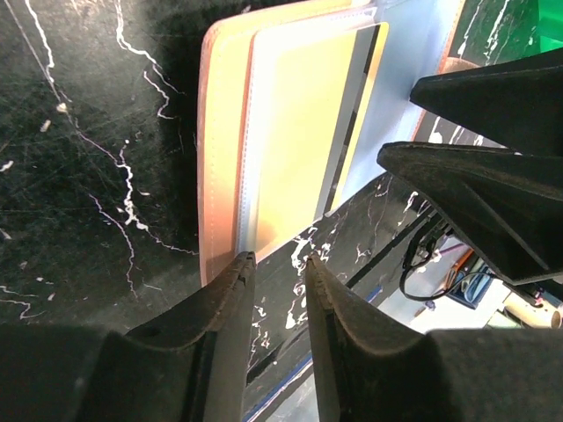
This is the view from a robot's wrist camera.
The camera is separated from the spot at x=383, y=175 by 244 millimetres.
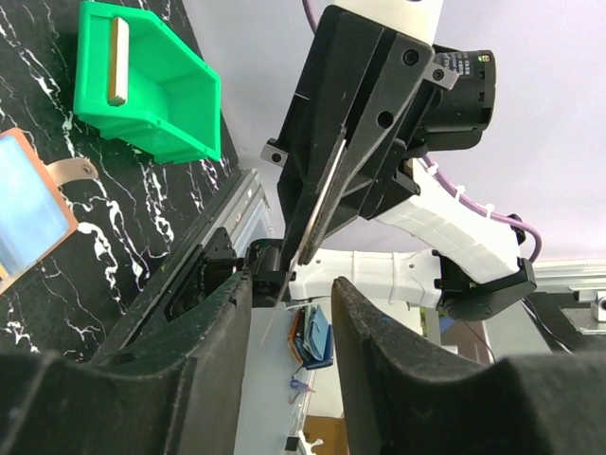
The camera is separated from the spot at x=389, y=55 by 201 millimetres.
